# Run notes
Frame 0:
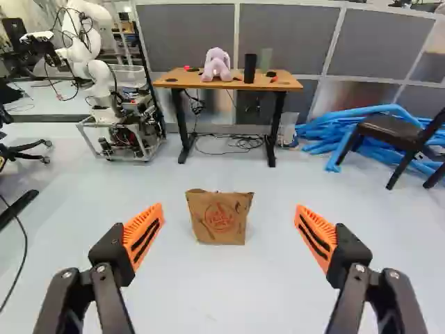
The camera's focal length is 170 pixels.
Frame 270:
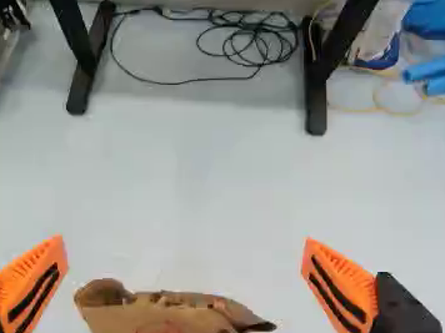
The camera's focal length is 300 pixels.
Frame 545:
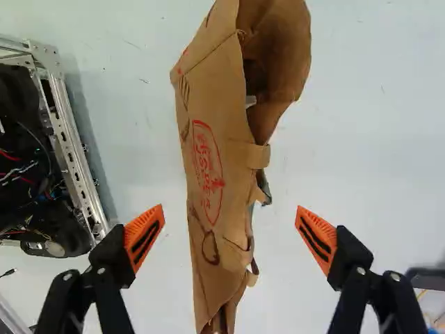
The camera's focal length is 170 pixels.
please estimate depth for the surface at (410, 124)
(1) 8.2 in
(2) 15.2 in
2
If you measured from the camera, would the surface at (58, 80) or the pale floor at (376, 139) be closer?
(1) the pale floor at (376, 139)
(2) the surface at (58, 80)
2
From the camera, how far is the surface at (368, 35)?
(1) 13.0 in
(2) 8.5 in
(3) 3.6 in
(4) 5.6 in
1
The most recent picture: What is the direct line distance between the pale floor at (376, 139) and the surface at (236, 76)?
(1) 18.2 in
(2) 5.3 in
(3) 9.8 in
1
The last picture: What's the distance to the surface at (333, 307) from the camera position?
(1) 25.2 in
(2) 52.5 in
1
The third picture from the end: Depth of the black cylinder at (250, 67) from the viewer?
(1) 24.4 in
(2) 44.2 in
2
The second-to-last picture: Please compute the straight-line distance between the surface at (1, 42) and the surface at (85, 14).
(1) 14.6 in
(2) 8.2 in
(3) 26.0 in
1
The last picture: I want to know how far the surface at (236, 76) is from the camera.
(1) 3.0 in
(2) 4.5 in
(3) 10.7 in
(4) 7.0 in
2
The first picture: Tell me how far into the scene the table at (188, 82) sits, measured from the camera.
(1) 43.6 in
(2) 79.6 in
1
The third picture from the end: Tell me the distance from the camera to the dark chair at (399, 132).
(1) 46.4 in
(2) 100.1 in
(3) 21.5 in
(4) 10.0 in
1
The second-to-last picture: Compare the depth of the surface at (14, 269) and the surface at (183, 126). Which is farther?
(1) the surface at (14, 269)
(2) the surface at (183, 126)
2
